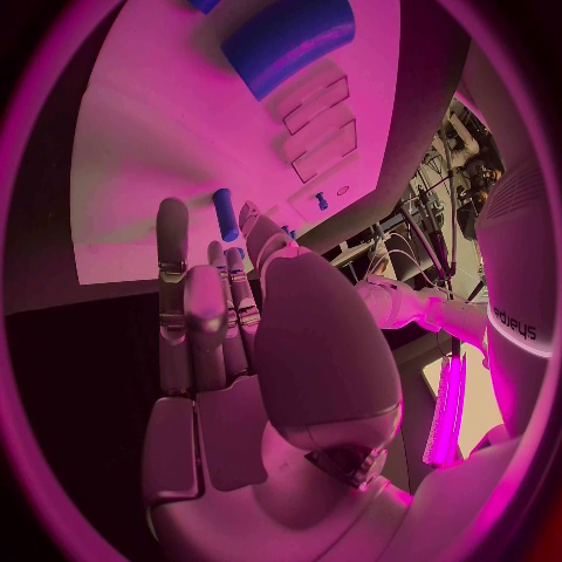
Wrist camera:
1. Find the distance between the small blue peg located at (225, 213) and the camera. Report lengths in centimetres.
Its depth is about 12.6 centimetres.
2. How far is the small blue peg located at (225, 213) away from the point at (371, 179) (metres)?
It's about 0.273 metres.
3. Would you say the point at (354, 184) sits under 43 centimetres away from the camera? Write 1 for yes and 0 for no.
1
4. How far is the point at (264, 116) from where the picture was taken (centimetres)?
Somewhere near 9.3 centimetres.
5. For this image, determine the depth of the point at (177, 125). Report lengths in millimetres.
I'd estimate 71 millimetres.
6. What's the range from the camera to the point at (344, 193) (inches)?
Depth: 9.7 inches.
